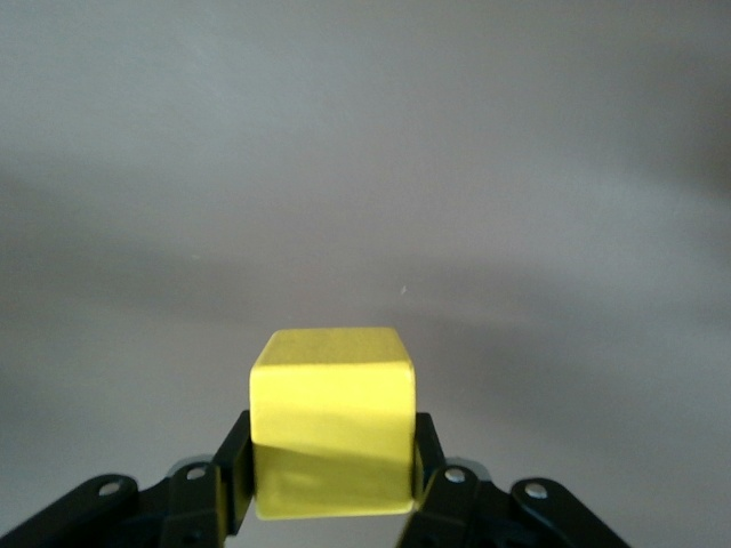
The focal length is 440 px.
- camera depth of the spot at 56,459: 41 centimetres
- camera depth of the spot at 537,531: 10 centimetres
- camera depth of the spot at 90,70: 32 centimetres
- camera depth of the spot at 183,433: 39 centimetres
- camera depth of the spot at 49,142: 34 centimetres
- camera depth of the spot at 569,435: 38 centimetres
